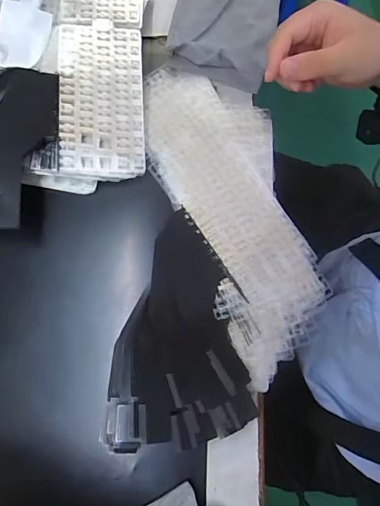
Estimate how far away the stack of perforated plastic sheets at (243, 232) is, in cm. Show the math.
Endpoints: (157, 68), (291, 357)
Real size ≈ 30.2 cm
Size in pixels = √((291 − 157)² + (357 − 68)²) = 319 px
Focal length ≈ 390 px
Depth = focal length × real size / size in pixels = 390 × 30.2 / 319 = 36.9 cm
